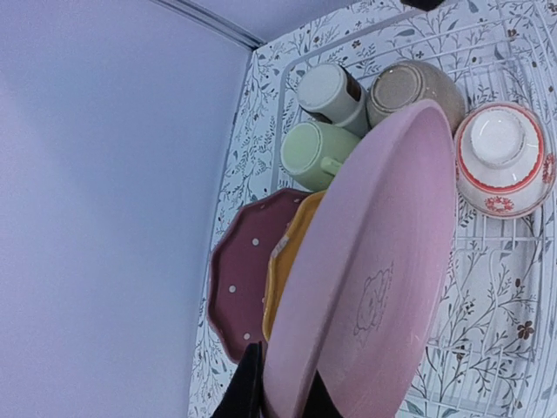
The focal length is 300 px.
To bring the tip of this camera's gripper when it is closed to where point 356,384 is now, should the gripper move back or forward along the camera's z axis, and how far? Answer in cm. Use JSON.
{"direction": "forward", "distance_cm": 5.5}

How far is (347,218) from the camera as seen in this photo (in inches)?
2.49

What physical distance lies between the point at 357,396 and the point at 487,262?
195 mm

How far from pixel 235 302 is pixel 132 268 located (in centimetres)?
38.1

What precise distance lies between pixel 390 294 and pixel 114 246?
527mm

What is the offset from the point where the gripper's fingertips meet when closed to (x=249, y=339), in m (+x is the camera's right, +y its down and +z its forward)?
(-0.026, 0.077, 0.171)

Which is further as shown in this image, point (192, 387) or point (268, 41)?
point (268, 41)

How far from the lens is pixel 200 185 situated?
0.639 metres

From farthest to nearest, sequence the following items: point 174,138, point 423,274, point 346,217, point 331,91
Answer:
point 174,138, point 331,91, point 423,274, point 346,217

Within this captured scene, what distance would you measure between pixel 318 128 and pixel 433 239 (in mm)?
154

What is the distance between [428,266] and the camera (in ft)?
0.589

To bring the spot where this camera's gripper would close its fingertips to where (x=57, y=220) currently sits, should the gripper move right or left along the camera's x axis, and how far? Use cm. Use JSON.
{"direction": "left", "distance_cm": 40.2}

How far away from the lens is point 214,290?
0.247 metres

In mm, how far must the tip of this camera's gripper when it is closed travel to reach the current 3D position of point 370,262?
63

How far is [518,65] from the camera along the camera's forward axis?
23.2 centimetres

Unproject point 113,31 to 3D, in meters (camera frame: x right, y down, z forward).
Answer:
(-0.337, -0.360, 0.481)

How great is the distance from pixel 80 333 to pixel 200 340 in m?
0.264

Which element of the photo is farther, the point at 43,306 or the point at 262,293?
the point at 43,306

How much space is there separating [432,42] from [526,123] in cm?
21.3

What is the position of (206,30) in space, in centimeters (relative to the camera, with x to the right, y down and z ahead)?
(-16.8, -42.5, 62.3)

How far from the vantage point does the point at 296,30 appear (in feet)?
1.803

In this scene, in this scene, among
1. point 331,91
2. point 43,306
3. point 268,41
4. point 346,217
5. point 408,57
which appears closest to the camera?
point 346,217

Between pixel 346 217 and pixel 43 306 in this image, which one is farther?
pixel 43 306

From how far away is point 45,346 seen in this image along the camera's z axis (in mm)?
414

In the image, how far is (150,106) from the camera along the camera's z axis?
0.553m

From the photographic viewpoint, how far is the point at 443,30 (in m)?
0.309

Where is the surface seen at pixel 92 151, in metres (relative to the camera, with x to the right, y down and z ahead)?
(-0.348, -0.102, 0.484)
